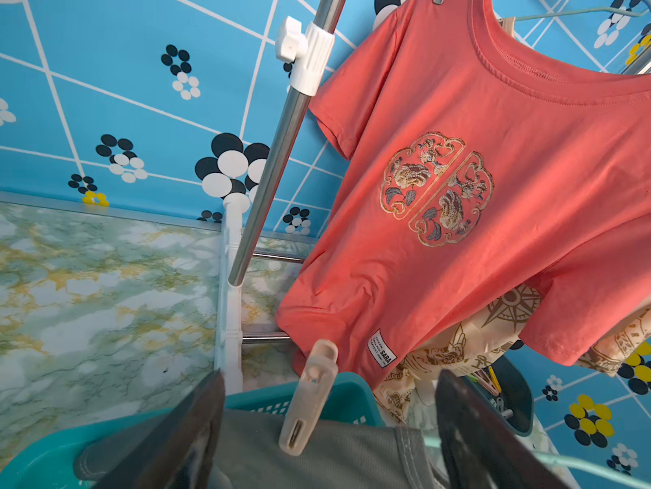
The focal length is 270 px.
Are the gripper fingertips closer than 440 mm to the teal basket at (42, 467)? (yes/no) yes
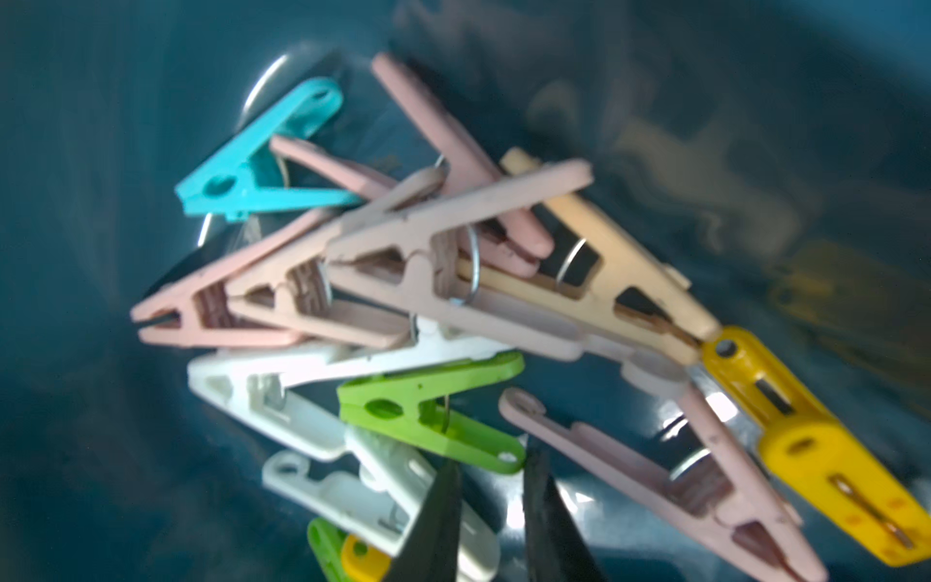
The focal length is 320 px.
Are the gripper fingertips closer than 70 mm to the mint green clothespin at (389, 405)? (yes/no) yes
